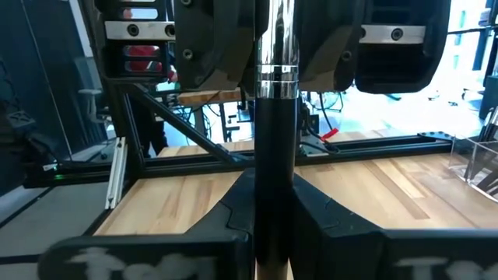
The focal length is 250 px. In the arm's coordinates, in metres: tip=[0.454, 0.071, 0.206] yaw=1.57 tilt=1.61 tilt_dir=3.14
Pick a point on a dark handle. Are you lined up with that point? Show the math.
Dark handle: at (274, 179)
Where the gripper would land if it went straight down: below the image
Error right in the image ~ 0.000 m
Error up in the image ~ -0.023 m, after correcting for the viewing angle (in raw pixels, the point is above the landing spot)
Image right, in the arm's axes = (cos(yaw), sin(yaw)) = (cos(1.57), sin(1.57)) = (0.001, 1.000)
Image up, in the arm's axes = (-sin(yaw), cos(yaw)) = (-1.000, 0.001)
Move = error right * image right + error up * image up = 0.000 * (0.001, 1.000) + (-0.023) * (-1.000, 0.001) = (0.023, 0.000) m
New position = tip + move = (0.454, 0.071) + (0.023, 0.000) = (0.477, 0.071) m
Distance to move = sqrt(0.023**2 + 0.000**2) = 0.023 m
Lined up (within 0.02 m)? 0.023 >= 0.02, so no
